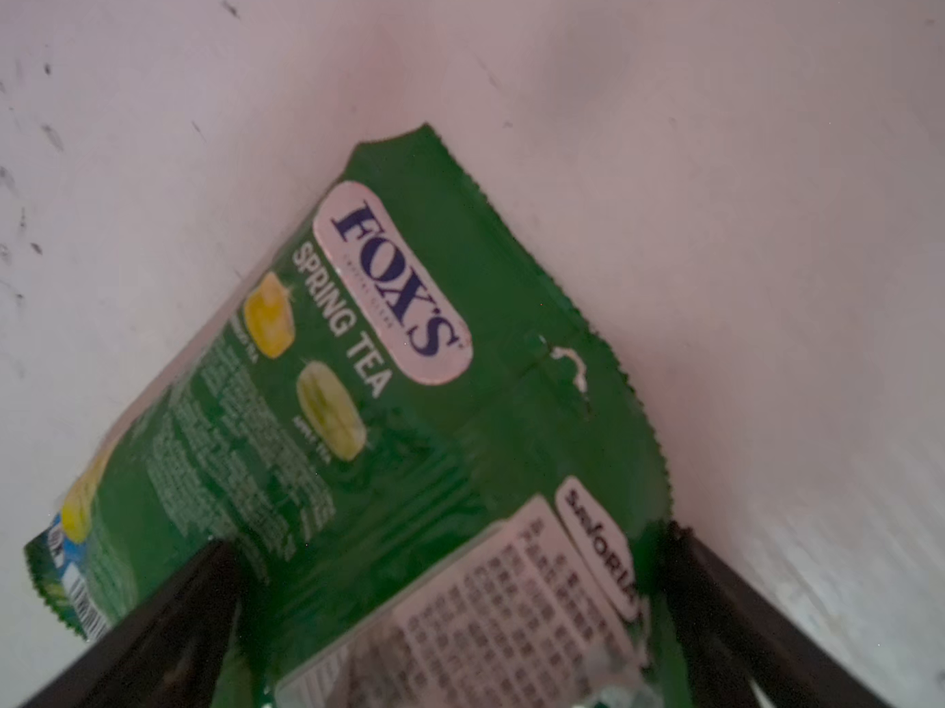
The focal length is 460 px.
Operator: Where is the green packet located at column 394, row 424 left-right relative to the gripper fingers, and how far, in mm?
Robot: Left by 10 mm
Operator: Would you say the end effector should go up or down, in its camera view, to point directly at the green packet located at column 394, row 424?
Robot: Up
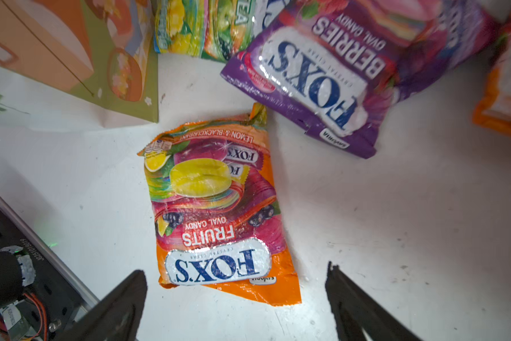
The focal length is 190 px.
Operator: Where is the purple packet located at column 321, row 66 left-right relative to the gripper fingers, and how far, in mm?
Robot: Right by 60 mm
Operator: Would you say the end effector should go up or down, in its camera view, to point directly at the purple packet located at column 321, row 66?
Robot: Up
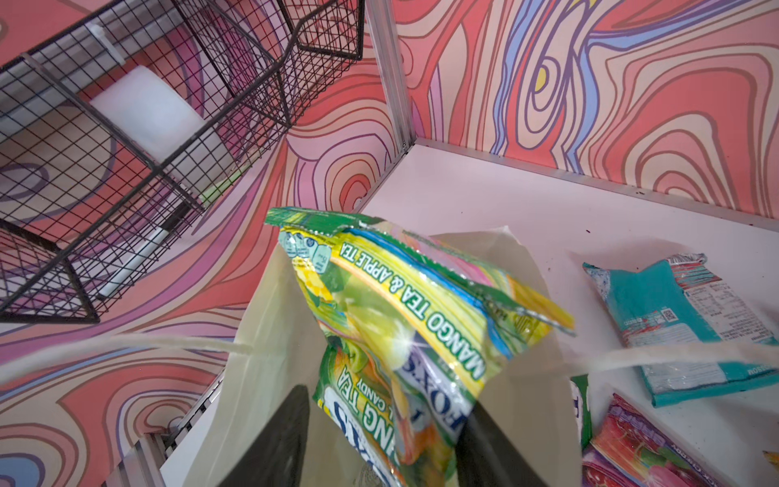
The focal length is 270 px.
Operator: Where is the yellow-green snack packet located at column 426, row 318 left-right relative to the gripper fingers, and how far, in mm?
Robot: Right by 13 mm
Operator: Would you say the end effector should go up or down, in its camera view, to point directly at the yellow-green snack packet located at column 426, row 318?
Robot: Up
